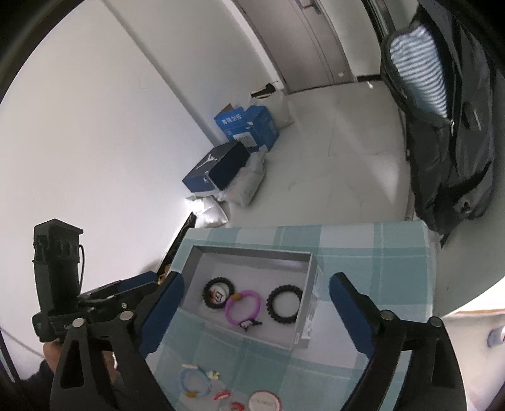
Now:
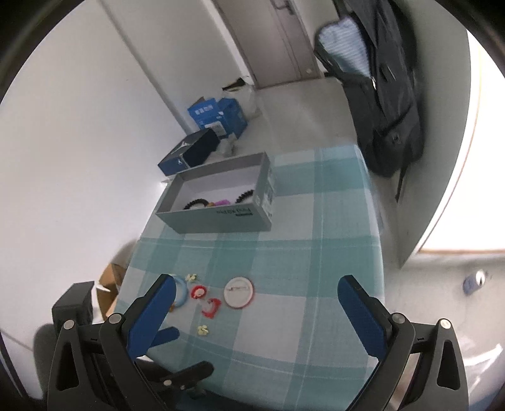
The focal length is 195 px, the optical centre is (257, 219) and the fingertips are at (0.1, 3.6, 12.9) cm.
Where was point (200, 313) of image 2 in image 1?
out of view
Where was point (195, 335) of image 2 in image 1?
out of view
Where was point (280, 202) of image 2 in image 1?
[324, 310]
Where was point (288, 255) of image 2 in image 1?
[322, 382]
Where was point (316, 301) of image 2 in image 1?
out of view
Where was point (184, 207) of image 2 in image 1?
[205, 285]
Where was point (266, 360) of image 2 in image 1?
out of view
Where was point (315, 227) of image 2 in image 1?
[360, 355]
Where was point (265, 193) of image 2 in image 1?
[308, 314]
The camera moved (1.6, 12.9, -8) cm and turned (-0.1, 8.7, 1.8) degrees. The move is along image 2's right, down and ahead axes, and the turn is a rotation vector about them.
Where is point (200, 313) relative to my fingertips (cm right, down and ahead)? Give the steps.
In image 1: out of view, so can't triangulate
Depth ≈ 23.3 cm
Right of the camera ≈ -7.8 cm
Down from the camera ≈ 12.6 cm
Offset = (right, down, depth) - fingertips = (-7.8, 12.6, 23.3) - (0.1, 3.6, 12.9) = (-7.9, 9.0, 10.4) cm
Is that point where the fingertips would close? no
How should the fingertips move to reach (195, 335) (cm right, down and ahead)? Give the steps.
In image 1: out of view, so can't triangulate
Depth ≈ 21.5 cm
Right of the camera ≈ -8.3 cm
Down from the camera ≈ 15.4 cm
Offset = (right, down, depth) - fingertips = (-8.3, 15.4, 21.5) - (0.1, 3.6, 12.9) = (-8.4, 11.8, 8.6) cm
Is that point where the fingertips would close? no
